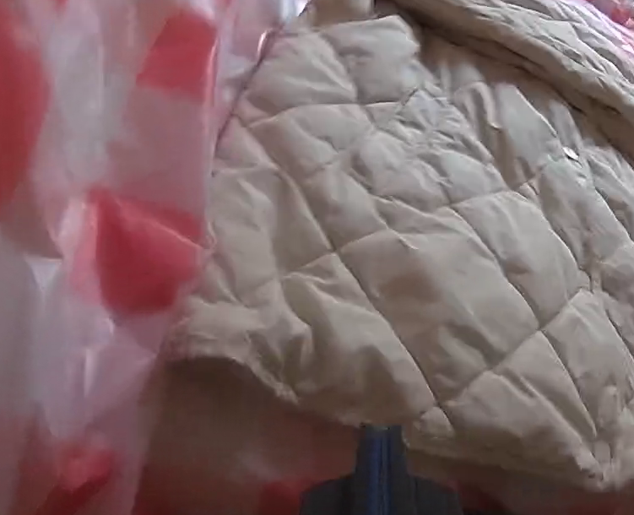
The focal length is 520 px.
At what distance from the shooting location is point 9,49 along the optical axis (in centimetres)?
14.6

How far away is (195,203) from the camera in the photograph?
9.36 inches

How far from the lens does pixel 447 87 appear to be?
40.0 cm

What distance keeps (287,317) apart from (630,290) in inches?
11.75

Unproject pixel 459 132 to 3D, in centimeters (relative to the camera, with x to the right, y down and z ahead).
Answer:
(10.5, -9.6, 37.7)

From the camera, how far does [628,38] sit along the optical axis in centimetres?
74.9

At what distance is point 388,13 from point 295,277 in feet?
0.838

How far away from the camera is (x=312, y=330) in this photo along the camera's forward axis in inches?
9.86

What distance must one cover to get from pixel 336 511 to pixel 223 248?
175 mm

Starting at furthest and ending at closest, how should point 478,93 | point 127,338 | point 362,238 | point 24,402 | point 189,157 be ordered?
point 478,93
point 362,238
point 189,157
point 127,338
point 24,402

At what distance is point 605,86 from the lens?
1.514 ft

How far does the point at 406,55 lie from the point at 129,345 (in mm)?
304

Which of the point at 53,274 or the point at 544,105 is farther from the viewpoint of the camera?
the point at 544,105

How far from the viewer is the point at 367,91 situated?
35.2 centimetres

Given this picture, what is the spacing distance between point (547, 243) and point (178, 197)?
9.74 inches

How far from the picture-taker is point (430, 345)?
26.6 centimetres

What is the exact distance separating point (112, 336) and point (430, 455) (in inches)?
6.64

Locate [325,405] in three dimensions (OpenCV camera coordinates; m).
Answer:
(0.003, 0.070, 0.242)

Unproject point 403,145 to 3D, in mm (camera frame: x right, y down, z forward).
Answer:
(55, -73, 332)

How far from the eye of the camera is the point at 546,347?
296 mm

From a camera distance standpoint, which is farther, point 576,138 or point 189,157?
point 576,138

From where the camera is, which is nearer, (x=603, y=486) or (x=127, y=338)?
(x=127, y=338)

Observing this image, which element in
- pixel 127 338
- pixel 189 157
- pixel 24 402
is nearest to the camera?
pixel 24 402
